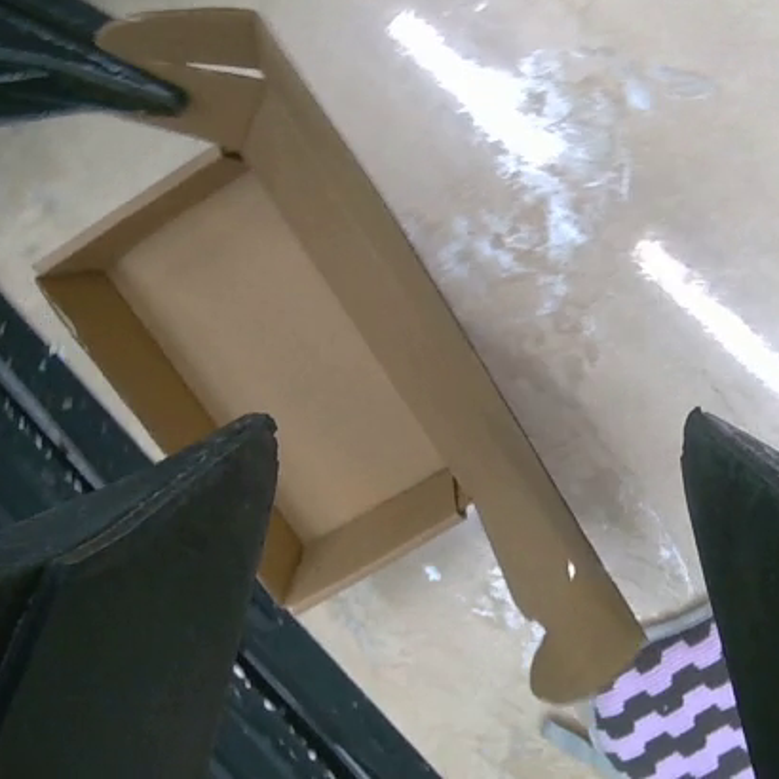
<question>To slide the striped cloth at (667,722) toward the centre of the photo, which side of it should I push, left or right? Format: JSON</question>
<answer>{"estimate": "right"}</answer>
<question>If a grasp were aimed at the exact centre of this view, on which side of the striped cloth at (667,722) would the gripper close, right or left? Format: JSON</question>
<answer>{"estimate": "left"}</answer>
<question>If the box at (259,284) swapped spots with whatever lies at the centre of the frame, would the box at (259,284) head right or left? Format: JSON</question>
<answer>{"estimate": "right"}</answer>
